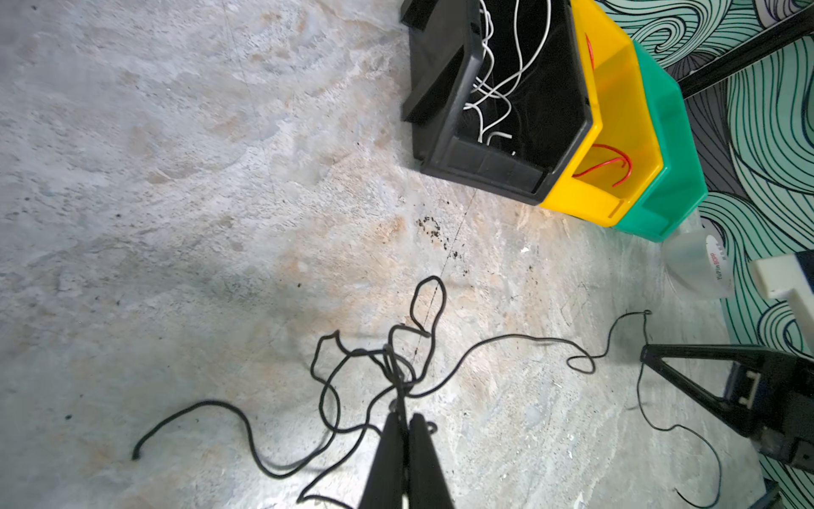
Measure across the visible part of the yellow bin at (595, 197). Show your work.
True size ≈ 18.3 cm
Edge pixels: (596, 223), (625, 33)
Size in pixels = √((625 − 596)² + (223 − 33)²) = 192 px
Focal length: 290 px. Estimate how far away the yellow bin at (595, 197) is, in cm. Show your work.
Distance = focal length × true size / size in pixels = 290 × 18.3 / 192 = 27.6 cm
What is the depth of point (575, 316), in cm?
28.8
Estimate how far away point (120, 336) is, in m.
0.122
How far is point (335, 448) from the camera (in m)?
0.155
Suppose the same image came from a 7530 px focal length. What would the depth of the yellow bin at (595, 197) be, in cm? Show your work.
Distance = focal length × true size / size in pixels = 7530 × 18.3 / 192 = 717.7 cm
